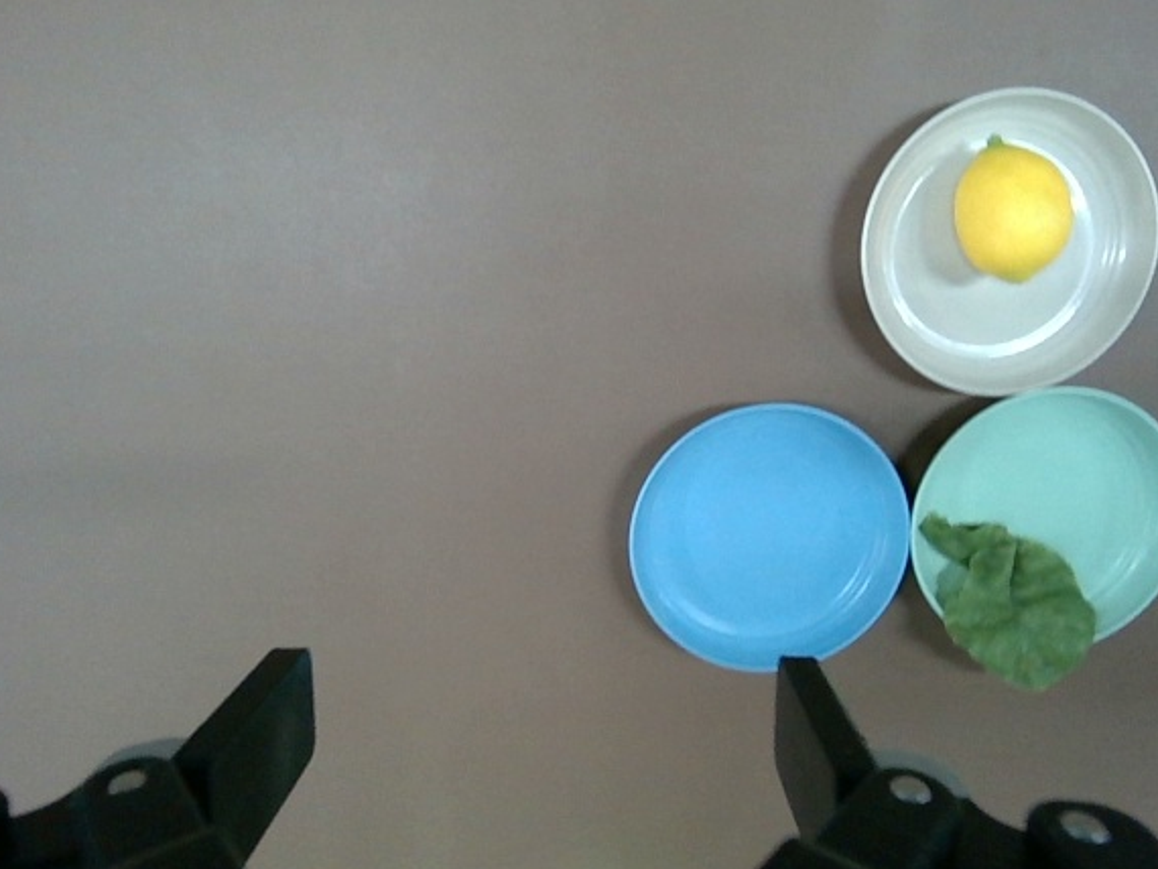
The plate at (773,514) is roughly 7.7 inches across.
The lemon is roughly 2.8 inches across.
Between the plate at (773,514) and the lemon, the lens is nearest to the lemon.
